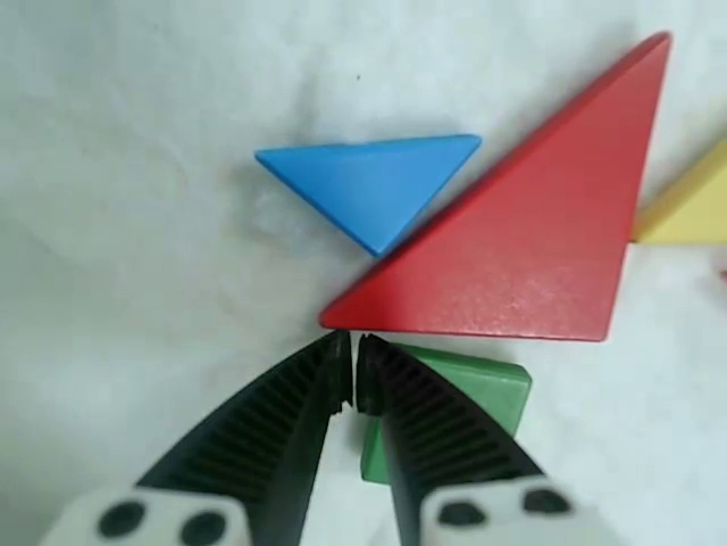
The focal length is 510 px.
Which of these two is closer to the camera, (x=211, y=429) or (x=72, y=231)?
(x=211, y=429)

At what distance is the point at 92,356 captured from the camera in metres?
0.12

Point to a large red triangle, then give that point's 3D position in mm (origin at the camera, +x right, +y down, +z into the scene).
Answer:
(534, 251), at (37, -5, 119)

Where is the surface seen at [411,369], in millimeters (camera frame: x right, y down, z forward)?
(8, 21, 112)

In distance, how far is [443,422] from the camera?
0.10m

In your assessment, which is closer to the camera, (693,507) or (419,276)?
(419,276)

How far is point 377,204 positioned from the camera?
0.363 ft

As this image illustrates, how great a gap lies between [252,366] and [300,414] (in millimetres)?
34

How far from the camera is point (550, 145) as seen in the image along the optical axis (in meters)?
0.11

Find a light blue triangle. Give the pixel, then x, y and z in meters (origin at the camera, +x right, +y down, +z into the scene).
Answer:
(364,183), at (-0.002, -0.019, 0.109)

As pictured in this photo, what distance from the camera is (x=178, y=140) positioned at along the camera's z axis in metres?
0.11

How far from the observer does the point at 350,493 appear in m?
0.14

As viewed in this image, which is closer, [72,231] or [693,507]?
[72,231]

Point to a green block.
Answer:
(471, 393)

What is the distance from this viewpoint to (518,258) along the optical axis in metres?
0.12

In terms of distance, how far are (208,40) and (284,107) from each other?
0.02 m

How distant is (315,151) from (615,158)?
66mm

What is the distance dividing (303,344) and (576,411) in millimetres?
77

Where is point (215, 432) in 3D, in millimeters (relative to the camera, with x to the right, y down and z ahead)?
(-29, 29, 93)

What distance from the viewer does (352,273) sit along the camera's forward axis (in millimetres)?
124
